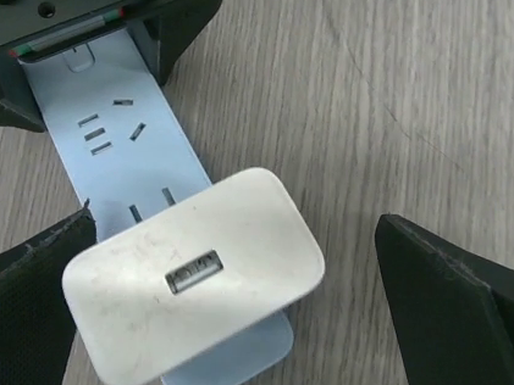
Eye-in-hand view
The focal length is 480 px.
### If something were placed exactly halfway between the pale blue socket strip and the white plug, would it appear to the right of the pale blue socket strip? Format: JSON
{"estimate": "yes"}

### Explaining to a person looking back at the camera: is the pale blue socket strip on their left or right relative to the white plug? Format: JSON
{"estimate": "right"}

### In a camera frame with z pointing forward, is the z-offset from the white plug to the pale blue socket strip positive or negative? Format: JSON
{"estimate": "positive"}

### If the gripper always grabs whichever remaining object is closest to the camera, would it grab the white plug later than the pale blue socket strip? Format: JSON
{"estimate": "no"}

